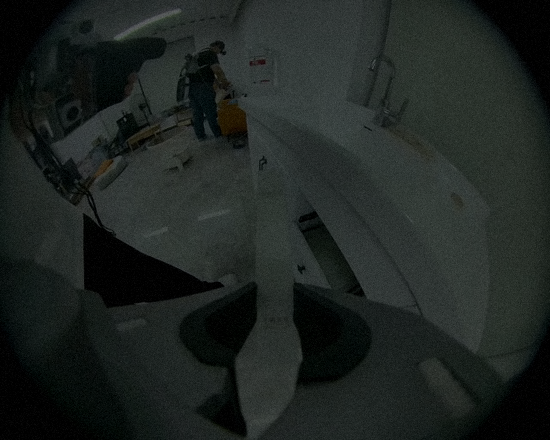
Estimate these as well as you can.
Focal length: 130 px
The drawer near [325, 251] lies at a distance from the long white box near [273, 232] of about 43.9 cm.
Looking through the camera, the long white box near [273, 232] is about 12.2 cm away.
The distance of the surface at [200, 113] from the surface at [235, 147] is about 94.1 cm.
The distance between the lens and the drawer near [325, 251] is 49.6 cm.
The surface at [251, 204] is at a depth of 111.0 cm.
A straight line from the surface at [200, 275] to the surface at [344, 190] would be 94.6 cm long.
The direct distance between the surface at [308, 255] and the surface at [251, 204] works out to 83.1 cm.
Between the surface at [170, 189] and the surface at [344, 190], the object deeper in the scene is the surface at [170, 189].
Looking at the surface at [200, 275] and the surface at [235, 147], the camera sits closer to the surface at [200, 275].
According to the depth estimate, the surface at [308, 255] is 37.3 cm from the camera.
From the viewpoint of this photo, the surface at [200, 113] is 159.3 cm away.
